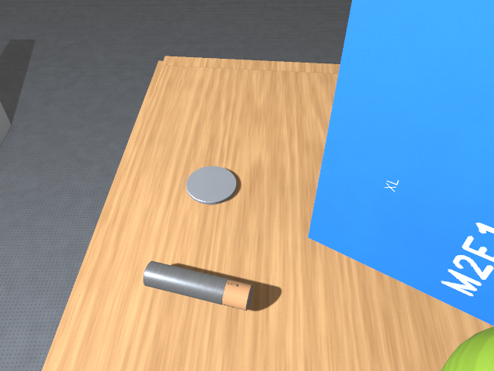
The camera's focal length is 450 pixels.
1. How far are the coin seen at (211, 185) and the battery seen at (198, 285) from each other? Report lengths in centimeters. Number only.
6.3
2. What's nearer the camera in this picture, the battery seen at (198, 285) or the coin seen at (211, 185)?
battery
3. Which sits further from the lens, point (308, 198) or point (204, 296)?
point (308, 198)
4. Under 40 centimeters from the camera, point (329, 201)? (Y/N)
Y
5. How far apart, point to point, are point (204, 296) and point (329, 201)? Report lengths in centimeters. Number only.
6.4
6. Estimate the distance from the camera to point (221, 49). Report lengths in centimeters. Number only.
269.2
7. I want the one farther from the camera, point (49, 249) or point (320, 282).
point (49, 249)
8. Point (434, 252) and point (221, 49): distance? Report lengths in centimeters. Number only.
266.9
